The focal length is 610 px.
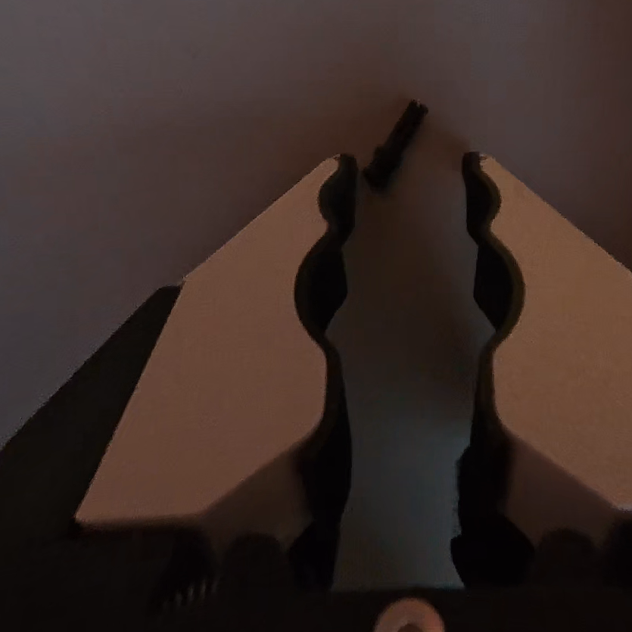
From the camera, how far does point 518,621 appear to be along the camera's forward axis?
0.177 feet

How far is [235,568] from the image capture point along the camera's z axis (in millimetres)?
65

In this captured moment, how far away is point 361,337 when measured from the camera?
0.149 m

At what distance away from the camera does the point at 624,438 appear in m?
0.069

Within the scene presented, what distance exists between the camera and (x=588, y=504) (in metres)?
0.065

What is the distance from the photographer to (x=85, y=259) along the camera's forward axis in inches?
6.46

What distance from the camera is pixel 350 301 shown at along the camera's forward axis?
5.92 inches

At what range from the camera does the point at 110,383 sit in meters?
0.087

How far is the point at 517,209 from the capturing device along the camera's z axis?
0.105 m
